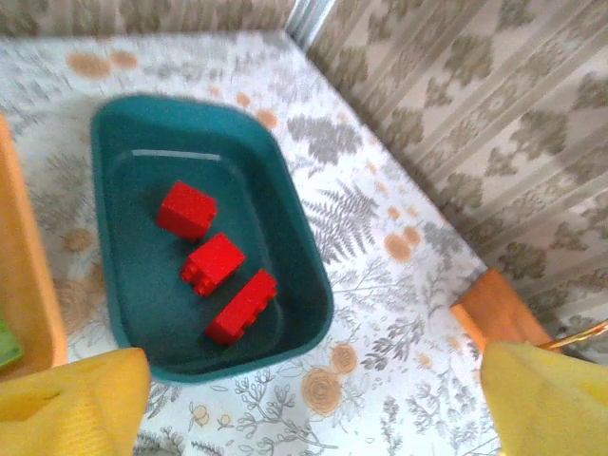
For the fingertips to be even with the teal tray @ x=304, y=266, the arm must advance 21.0 centimeters.
